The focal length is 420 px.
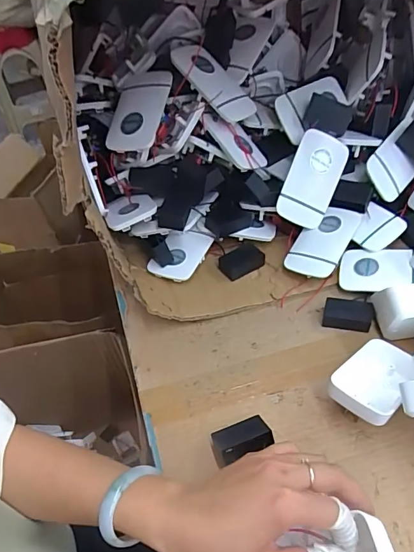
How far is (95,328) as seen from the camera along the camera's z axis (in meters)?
0.951

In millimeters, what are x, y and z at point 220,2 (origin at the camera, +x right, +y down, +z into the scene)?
(18, -319, 594)

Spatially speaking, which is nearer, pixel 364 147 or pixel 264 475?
pixel 264 475

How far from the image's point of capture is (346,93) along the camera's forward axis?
55.7cm

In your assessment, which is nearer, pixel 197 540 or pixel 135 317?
pixel 197 540

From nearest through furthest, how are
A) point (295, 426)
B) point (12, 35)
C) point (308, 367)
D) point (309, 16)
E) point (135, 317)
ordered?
point (295, 426), point (308, 367), point (135, 317), point (309, 16), point (12, 35)

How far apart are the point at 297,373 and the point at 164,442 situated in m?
0.149

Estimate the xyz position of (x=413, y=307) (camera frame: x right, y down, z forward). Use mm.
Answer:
(195, 36, 394)

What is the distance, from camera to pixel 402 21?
64.6 centimetres

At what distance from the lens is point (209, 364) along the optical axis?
42.4 cm

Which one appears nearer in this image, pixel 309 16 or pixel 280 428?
pixel 280 428

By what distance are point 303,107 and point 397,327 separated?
278mm

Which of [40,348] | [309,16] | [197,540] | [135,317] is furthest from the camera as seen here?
[40,348]

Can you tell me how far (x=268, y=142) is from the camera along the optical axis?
0.547 metres

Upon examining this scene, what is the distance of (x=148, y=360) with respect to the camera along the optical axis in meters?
0.436

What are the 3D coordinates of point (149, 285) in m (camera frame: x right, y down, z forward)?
(-0.066, 0.020, 0.488)

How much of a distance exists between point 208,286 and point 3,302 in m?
1.107

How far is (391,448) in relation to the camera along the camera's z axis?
34.3 cm

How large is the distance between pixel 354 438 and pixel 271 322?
6.10 inches

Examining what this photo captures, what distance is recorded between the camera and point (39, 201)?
1387 mm

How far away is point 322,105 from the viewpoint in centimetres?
50.3

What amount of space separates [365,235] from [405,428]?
0.755 feet

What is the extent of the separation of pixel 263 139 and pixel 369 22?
0.188 meters
